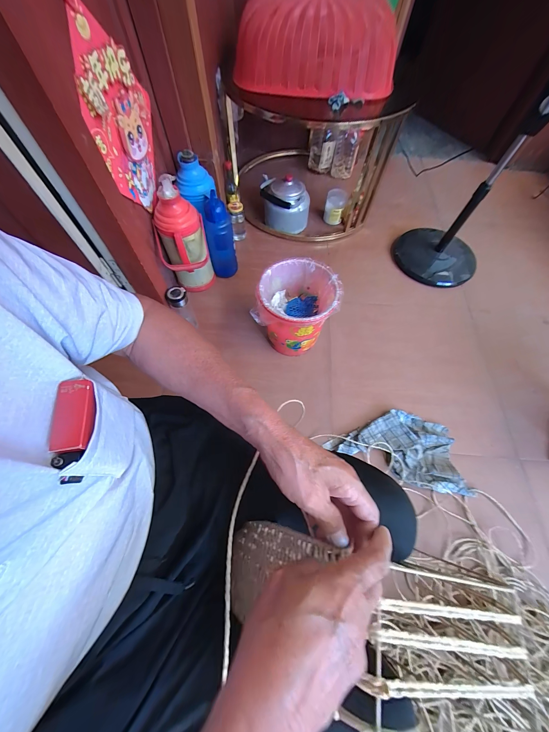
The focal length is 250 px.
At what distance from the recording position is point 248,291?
109.9 cm

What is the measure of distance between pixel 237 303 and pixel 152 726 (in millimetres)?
1027

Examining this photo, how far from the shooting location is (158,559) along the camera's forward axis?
0.286 metres

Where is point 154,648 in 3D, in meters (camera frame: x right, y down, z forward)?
(-0.131, 0.307, 0.274)

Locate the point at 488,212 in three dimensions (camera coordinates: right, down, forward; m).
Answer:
(1.026, -0.738, 1.212)

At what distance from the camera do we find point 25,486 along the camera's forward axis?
172mm

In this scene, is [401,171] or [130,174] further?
[401,171]

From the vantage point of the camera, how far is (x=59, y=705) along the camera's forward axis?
234mm

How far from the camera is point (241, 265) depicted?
1.171 metres

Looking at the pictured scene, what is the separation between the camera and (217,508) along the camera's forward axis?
0.337m

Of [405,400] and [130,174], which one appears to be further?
[405,400]

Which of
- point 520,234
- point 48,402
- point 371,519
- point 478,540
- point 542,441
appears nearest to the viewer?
point 48,402

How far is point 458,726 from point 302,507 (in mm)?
685

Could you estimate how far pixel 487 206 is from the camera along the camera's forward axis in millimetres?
1229

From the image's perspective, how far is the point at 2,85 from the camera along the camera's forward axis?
0.383 meters

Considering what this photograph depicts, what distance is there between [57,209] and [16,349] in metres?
0.560

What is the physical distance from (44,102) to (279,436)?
0.622 metres

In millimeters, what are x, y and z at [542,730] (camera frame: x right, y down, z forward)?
(503, 686, 474)

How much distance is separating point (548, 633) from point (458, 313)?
3.060ft

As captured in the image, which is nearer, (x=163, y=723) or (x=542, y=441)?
(x=163, y=723)

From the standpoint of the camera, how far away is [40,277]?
0.677 ft

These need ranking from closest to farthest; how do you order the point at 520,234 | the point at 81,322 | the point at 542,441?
the point at 81,322 → the point at 542,441 → the point at 520,234

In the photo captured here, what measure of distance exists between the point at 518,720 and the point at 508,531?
35.3 centimetres
